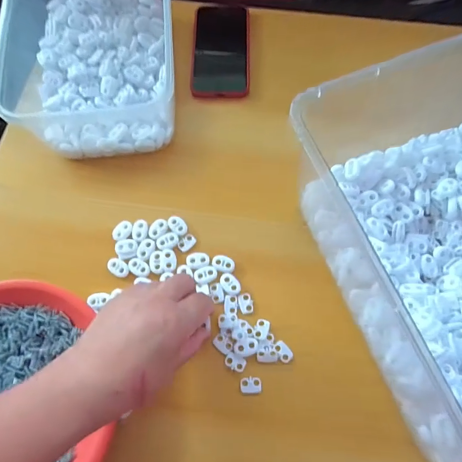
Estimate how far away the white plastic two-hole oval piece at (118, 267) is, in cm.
34.2
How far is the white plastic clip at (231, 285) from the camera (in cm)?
33.8
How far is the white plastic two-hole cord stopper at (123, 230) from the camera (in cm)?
35.6
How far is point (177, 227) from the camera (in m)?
0.35
